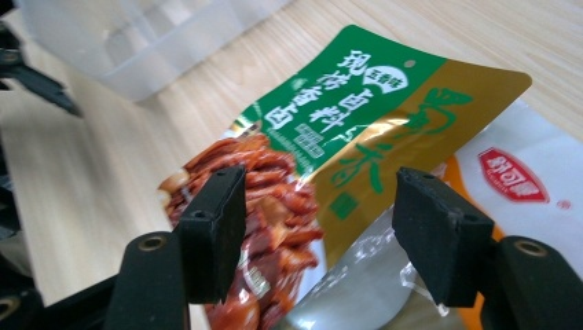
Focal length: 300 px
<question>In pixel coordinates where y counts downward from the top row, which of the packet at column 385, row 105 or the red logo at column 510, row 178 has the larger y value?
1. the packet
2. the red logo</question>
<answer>2</answer>
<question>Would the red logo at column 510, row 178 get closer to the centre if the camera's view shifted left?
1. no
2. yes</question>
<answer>1</answer>
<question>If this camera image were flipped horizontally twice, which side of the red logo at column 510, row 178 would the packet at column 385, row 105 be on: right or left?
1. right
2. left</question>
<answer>2</answer>
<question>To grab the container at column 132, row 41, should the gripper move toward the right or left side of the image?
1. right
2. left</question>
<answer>2</answer>
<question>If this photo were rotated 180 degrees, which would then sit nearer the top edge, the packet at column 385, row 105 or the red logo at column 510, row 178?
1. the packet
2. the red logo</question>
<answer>2</answer>
